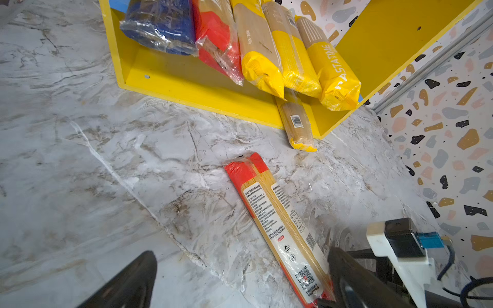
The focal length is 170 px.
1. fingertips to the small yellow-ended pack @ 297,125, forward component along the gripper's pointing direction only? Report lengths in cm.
around 35 centimetres
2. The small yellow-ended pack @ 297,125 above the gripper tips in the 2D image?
yes
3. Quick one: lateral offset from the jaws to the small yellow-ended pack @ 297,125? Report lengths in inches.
5 inches right
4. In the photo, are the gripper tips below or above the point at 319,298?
above
